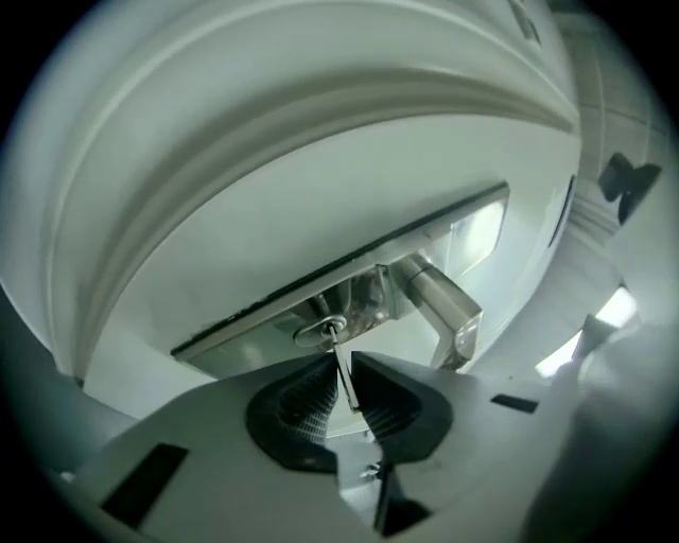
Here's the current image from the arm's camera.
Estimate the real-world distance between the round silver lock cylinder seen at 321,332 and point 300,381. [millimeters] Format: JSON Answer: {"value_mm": 50}
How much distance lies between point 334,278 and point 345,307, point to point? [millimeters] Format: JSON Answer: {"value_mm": 25}
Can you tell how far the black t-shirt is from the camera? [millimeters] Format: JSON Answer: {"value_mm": null}
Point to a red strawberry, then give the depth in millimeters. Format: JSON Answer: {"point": null, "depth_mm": null}
